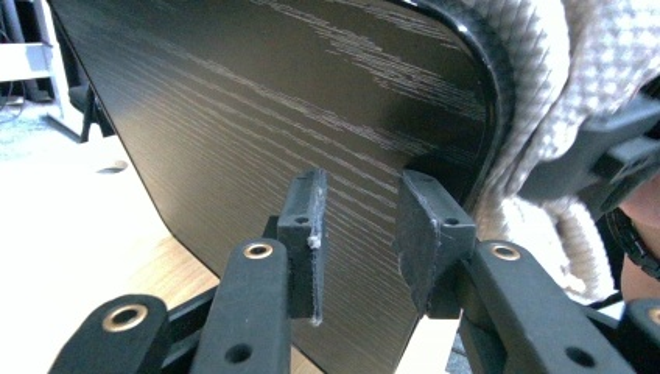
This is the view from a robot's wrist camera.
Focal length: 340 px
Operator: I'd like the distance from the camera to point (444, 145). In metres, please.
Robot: 0.104
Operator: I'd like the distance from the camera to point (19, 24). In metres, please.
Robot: 1.580
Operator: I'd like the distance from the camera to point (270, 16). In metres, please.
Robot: 0.106
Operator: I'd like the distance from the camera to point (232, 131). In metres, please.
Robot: 0.186
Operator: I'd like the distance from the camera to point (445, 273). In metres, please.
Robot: 0.077
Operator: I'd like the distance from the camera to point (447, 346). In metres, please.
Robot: 0.341
